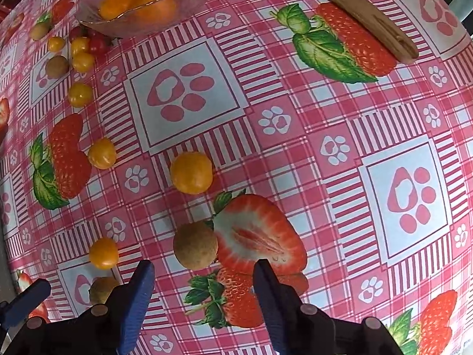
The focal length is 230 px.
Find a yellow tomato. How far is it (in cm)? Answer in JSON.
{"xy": [191, 172], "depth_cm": 12.4}
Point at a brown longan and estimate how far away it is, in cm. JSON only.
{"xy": [196, 246], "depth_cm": 12.4}
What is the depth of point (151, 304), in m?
0.16
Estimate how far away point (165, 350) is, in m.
0.16
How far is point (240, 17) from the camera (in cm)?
13.0
